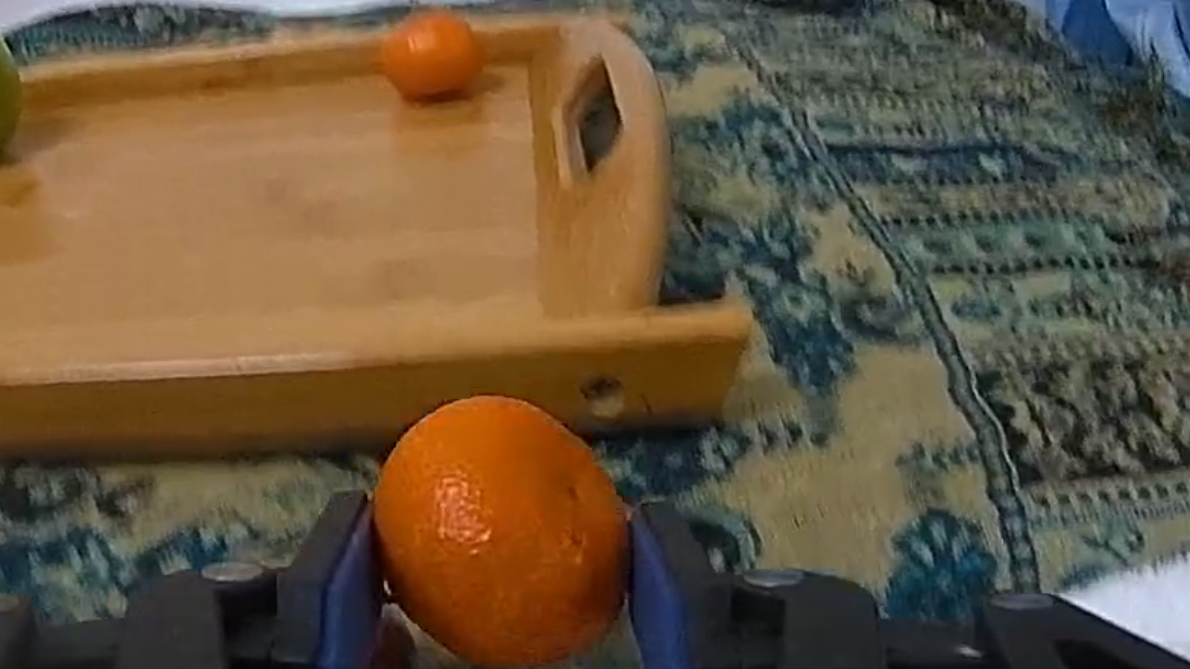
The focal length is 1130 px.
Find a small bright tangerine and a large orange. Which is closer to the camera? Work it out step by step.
Small bright tangerine: at (430, 59), depth ≈ 41.4 cm
Large orange: at (498, 518), depth ≈ 13.2 cm
Comparison: 13.2 < 41.4
Closer: large orange
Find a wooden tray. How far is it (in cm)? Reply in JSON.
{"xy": [211, 251], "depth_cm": 32.3}
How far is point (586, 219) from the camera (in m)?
0.287
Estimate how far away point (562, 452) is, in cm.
14.0
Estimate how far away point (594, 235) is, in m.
0.278
